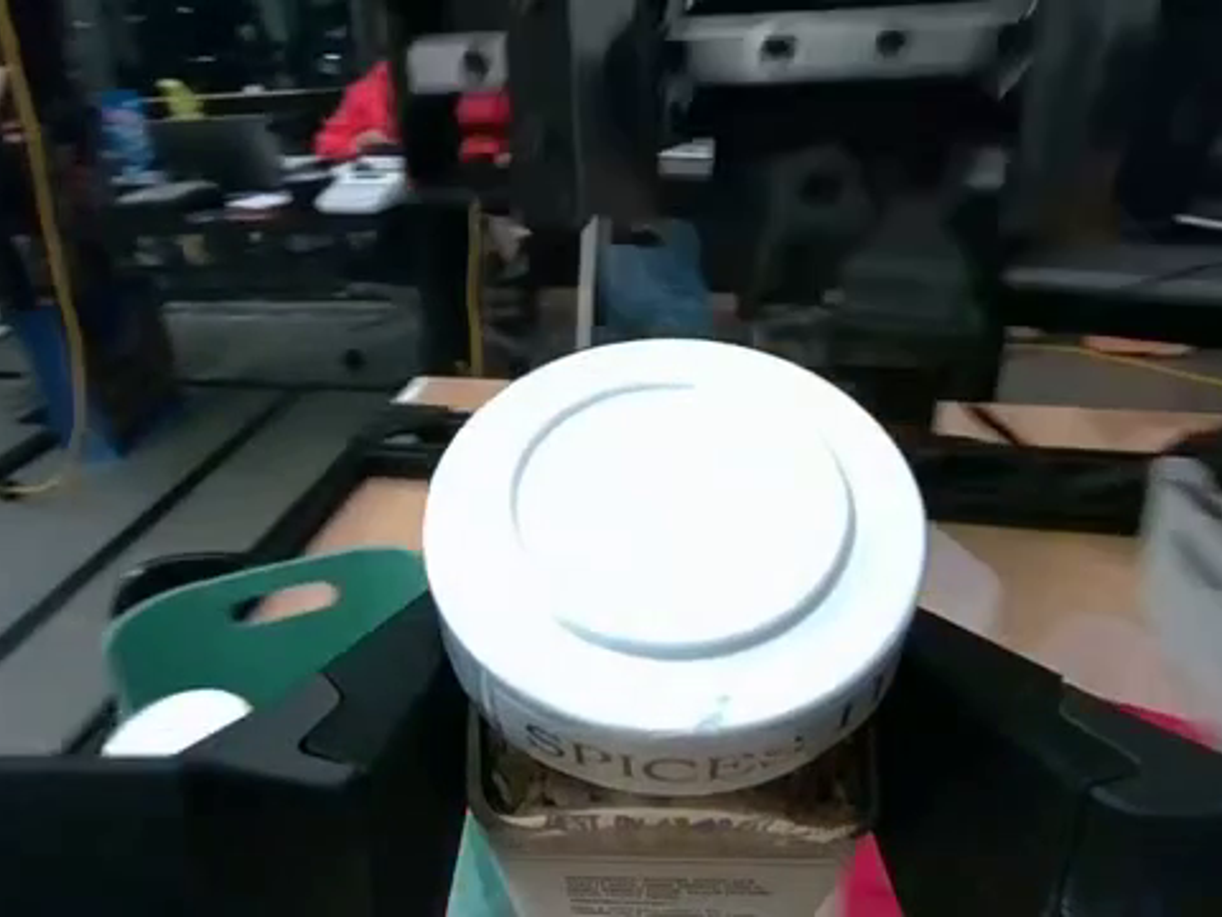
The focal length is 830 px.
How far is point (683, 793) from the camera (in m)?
0.071
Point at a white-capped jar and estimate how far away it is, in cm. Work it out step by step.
Position in the image: (675, 599)
Edges: (444, 627), (907, 627)
Size in the image = 907 − 444 = 463 px
Physical size ≈ 3.8 cm
Distance = focal length × physical size ÷ size in the image = 830 × 3.8 ÷ 463 = 6.8 cm
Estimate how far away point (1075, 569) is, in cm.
46.7
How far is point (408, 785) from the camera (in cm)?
7.3
